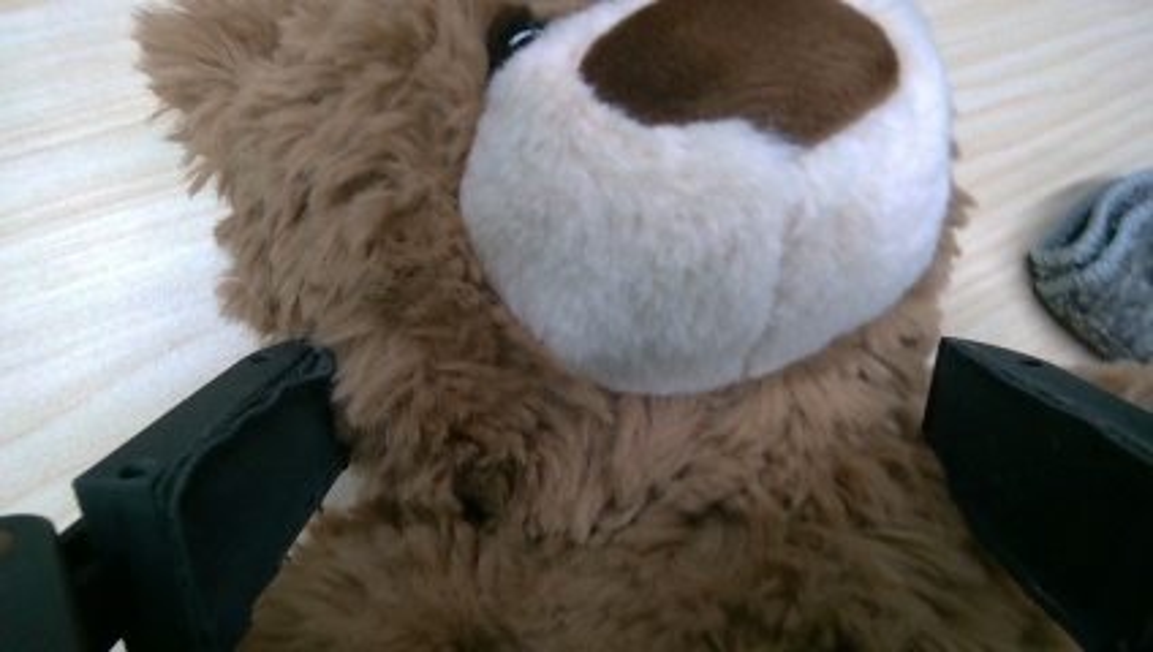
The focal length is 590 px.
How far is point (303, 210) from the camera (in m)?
0.104
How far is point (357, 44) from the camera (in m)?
0.108
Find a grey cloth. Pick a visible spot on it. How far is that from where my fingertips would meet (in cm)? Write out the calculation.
Where the fingertips would meet: pixel (626, 365), depth: about 11.4 cm
Grey cloth: pixel (1091, 259), depth: about 19.4 cm
Ahead = object depth - fingertip depth = 19.4 - 11.4 = 8.0 cm
Right of the fingertips: about 16.1 cm
Down from the fingertips: about -3.0 cm
Distance = sqrt(ahead^2 + right^2 + down^2) = sqrt(8.0^2 + 16.1^2 + (-3.0)^2) = 18.2 cm
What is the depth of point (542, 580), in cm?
9.5
